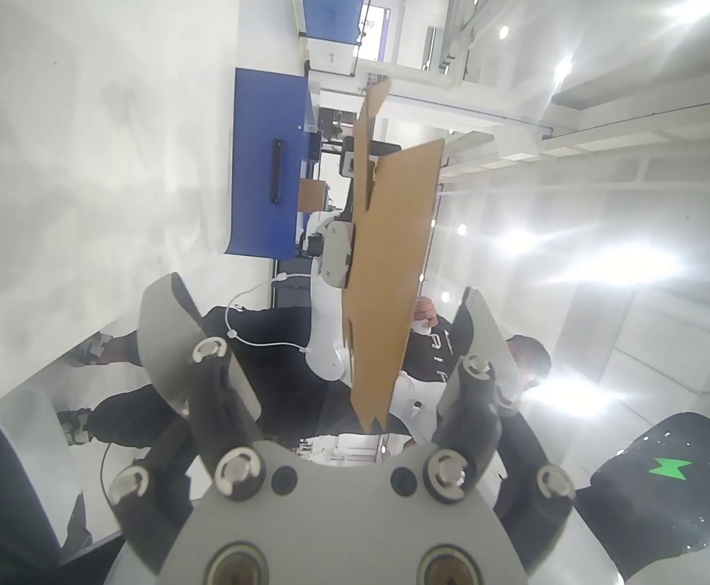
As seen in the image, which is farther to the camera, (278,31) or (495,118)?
(495,118)

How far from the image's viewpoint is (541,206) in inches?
224.80

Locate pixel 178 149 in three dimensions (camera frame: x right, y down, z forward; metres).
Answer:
(-0.249, -0.201, 0.376)

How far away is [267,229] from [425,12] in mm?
6966

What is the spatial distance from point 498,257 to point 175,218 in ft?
23.338

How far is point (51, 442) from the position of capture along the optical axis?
1.825ft

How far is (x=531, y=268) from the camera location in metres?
5.863

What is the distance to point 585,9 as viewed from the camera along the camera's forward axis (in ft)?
11.845

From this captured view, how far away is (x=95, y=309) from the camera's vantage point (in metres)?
0.258

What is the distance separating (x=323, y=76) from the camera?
17.261 feet

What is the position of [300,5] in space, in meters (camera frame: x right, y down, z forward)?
(-0.787, -4.202, 3.766)

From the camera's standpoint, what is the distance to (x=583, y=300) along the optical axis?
5036 mm

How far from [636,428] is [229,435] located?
21.031 ft

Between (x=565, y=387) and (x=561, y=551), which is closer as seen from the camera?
(x=561, y=551)

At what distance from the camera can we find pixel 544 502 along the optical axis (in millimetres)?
68

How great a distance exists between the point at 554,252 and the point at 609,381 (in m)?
2.462

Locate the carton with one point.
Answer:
[387, 269]

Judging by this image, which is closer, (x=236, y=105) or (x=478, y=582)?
(x=478, y=582)
